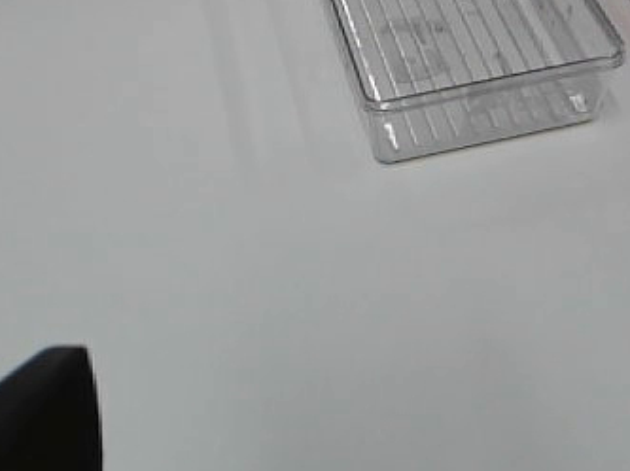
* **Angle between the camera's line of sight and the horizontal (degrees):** 53
